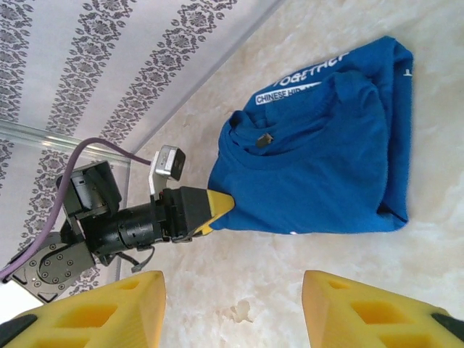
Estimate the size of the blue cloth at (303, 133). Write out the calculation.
Physical size ≈ 21.2 cm
Endpoints: (221, 132), (410, 136)
Size in pixels = √((410 - 221)² + (136 - 132)²) = 189 px
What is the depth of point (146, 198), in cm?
71.8
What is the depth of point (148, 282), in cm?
7.9
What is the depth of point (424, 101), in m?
0.24
